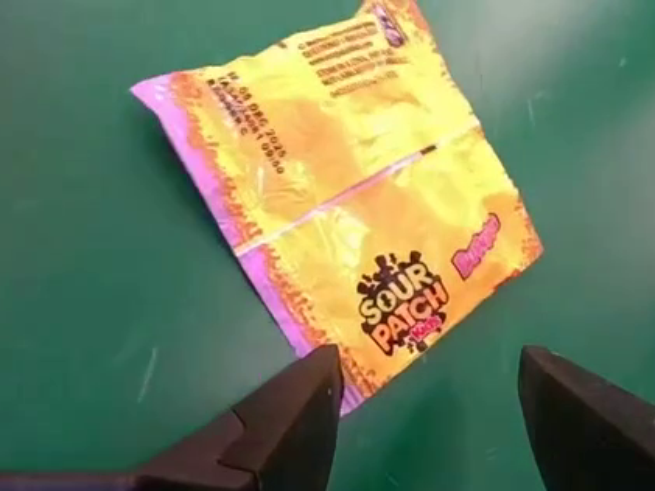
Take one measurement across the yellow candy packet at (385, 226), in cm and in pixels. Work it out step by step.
True size ≈ 8.0 cm
Edge pixels: (272, 45), (449, 329)
Size in the image = √((449 - 272)² + (329 - 45)²) = 335 px
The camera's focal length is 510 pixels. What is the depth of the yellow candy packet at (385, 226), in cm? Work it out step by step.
Distance from the camera = focal length × true size / size in the image = 510 × 8.0 / 335 = 12.2 cm
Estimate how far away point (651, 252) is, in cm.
17.7
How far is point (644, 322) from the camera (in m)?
0.164
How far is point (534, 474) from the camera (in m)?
0.126
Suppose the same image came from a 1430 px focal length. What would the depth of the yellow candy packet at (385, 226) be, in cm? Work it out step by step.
Distance from the camera = focal length × true size / size in the image = 1430 × 8.0 / 335 = 34.1 cm
